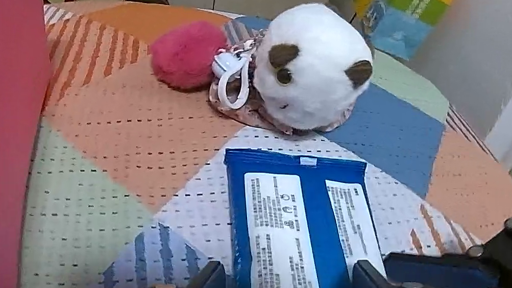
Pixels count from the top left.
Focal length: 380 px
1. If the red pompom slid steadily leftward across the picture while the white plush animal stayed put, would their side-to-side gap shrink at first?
no
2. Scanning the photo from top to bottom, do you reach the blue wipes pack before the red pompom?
no
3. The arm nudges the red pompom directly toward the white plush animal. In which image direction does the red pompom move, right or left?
right
